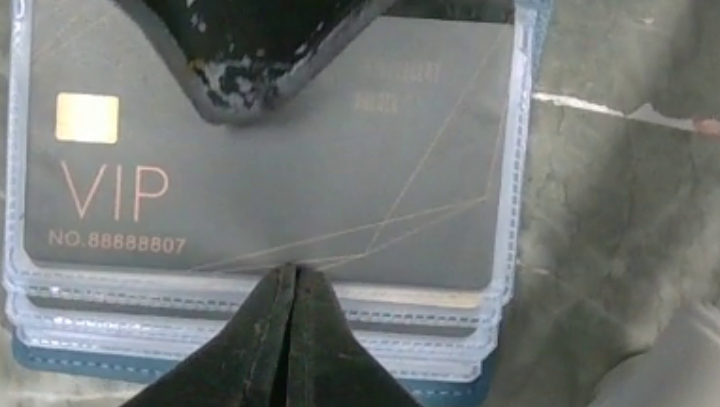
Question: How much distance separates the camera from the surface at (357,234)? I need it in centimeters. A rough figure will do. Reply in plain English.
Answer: Relative to the camera, the surface at (357,234) sits at a depth of 15 cm.

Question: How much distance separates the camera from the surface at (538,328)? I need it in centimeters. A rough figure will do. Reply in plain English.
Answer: Relative to the camera, the surface at (538,328) sits at a depth of 18 cm.

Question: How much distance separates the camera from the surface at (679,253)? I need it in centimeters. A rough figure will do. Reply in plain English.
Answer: Relative to the camera, the surface at (679,253) sits at a depth of 18 cm.

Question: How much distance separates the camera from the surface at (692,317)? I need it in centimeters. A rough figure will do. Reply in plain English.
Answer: Relative to the camera, the surface at (692,317) sits at a depth of 13 cm.

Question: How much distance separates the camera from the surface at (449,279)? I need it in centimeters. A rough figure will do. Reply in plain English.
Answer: Relative to the camera, the surface at (449,279) sits at a depth of 15 cm.

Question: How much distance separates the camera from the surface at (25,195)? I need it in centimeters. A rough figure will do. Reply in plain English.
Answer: Relative to the camera, the surface at (25,195) sits at a depth of 15 cm.

